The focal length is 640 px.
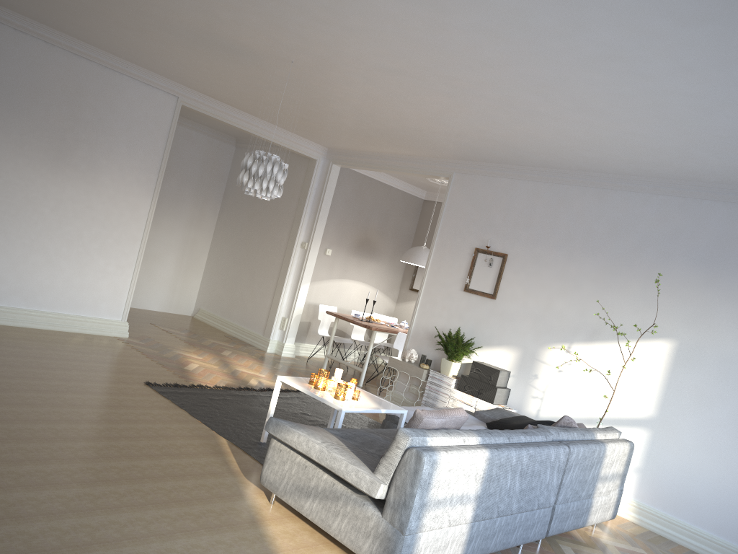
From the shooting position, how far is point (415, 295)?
9832 millimetres

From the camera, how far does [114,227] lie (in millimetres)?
6695

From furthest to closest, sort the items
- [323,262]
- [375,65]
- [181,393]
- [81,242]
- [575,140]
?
[323,262], [81,242], [181,393], [575,140], [375,65]

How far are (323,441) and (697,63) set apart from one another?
8.63 feet

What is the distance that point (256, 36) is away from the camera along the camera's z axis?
14.6ft

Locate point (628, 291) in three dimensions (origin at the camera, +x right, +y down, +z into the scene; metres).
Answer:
(2.23, 0.04, 5.50)

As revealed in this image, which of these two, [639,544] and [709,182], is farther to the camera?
[709,182]

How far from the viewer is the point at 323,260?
28.9 feet

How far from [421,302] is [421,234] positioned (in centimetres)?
310

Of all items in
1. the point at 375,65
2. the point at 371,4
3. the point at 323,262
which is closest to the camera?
the point at 371,4

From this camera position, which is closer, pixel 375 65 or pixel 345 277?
pixel 375 65

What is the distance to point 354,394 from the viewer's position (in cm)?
455

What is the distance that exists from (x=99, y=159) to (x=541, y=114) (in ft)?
14.4

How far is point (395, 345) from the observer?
7565mm

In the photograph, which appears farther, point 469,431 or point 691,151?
point 691,151

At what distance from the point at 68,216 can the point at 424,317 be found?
3.78m

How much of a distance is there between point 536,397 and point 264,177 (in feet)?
10.4

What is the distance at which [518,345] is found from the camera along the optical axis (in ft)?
20.1

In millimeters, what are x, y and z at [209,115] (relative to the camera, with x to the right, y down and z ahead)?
(-1796, -1926, 7189)

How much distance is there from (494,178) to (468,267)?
3.15 ft

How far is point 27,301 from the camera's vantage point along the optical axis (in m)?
6.25

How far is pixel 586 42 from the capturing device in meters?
3.15

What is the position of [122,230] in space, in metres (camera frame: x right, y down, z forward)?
(-2.61, -0.60, 6.76)
